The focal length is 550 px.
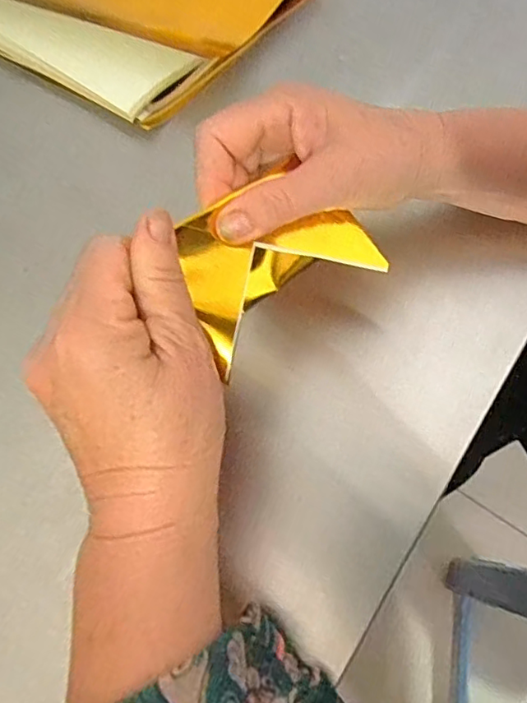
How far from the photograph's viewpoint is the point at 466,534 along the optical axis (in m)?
0.96

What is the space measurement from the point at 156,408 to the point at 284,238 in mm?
101

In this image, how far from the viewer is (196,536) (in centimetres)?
22.4

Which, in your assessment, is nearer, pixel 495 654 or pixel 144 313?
pixel 144 313

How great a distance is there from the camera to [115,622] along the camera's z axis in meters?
0.21

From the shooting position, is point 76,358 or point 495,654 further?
point 495,654

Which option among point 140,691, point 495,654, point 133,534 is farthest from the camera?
point 495,654

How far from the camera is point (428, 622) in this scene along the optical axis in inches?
35.25

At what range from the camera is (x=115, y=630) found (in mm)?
211

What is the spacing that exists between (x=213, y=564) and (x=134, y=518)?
0.04 m

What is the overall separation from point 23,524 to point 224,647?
0.14 meters

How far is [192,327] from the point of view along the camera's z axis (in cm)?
23.1

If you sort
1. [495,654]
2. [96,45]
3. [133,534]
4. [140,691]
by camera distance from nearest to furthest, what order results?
1. [140,691]
2. [133,534]
3. [96,45]
4. [495,654]

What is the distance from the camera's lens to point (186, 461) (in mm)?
220

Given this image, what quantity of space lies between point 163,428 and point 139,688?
7.9 cm

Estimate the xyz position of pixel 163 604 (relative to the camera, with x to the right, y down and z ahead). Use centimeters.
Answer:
(-3.3, 8.5, 21.0)

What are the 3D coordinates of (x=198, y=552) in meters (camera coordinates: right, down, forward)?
(-0.023, 0.072, 0.223)

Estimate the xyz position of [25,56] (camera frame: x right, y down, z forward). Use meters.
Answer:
(-0.183, -0.228, 0.415)

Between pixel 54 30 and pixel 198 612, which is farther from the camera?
pixel 54 30

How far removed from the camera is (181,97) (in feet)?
1.23

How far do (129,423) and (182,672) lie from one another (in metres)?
0.08

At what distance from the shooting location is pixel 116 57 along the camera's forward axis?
1.231 ft

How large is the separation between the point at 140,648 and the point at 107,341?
10.2 cm
